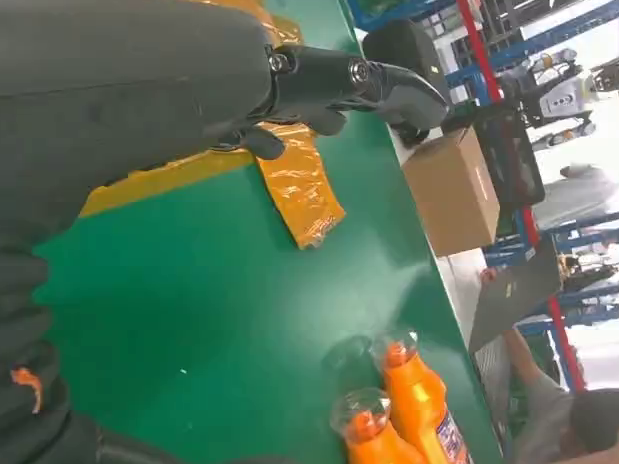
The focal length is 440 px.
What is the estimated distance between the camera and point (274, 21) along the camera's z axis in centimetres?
55.9

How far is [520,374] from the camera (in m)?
1.269

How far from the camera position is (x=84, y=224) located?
285 millimetres

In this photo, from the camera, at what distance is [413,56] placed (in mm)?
864
